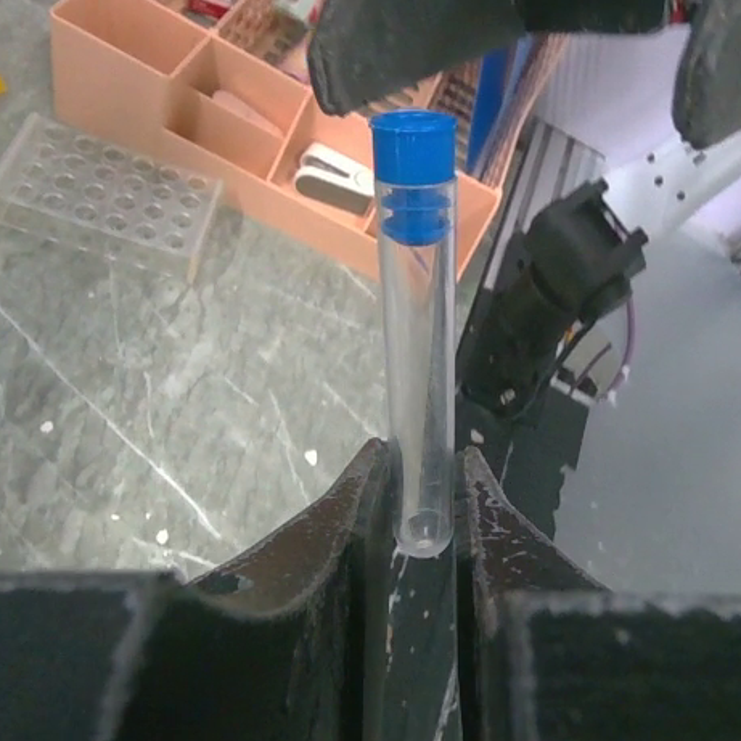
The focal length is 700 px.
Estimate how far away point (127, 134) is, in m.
0.508
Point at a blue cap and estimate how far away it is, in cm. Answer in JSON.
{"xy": [413, 132], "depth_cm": 9.7}
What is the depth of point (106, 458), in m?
0.415
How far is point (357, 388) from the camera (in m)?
0.513
